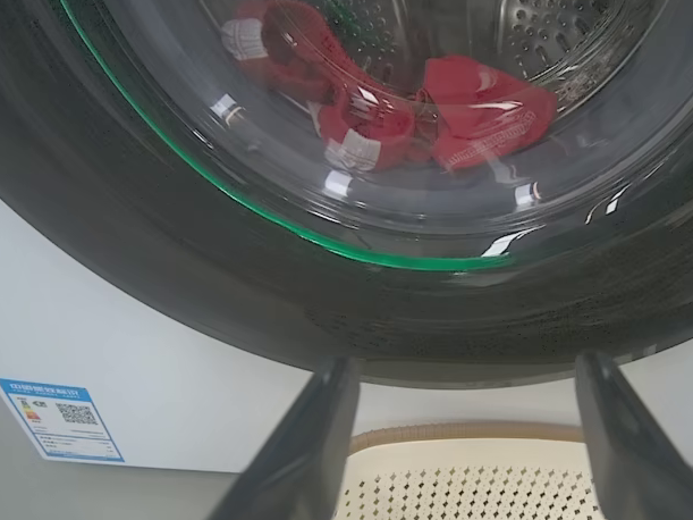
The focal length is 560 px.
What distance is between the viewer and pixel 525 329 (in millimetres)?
300

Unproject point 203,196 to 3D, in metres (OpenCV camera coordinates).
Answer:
(-0.071, -0.031, 0.304)

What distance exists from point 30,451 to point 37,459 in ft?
0.042

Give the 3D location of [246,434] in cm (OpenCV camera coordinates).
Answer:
(-8.0, 14.5, 48.0)

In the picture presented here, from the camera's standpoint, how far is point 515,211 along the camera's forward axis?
320 millimetres

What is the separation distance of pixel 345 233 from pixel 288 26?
5.27 inches

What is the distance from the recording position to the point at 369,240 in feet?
1.054

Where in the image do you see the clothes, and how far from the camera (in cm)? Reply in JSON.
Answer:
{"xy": [421, 111], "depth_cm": 36.0}

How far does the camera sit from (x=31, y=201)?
301 mm

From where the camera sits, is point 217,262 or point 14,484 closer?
point 217,262

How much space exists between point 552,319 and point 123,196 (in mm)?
230

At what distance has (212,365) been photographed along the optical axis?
1.383 ft

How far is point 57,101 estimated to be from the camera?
0.915ft

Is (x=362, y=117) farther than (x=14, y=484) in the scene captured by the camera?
No

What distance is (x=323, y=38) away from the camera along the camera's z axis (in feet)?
1.172

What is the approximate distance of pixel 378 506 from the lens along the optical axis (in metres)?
0.454

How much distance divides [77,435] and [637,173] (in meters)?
0.478

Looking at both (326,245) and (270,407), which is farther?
(270,407)

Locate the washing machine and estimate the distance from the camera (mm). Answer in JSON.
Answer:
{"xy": [115, 337], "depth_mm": 413}
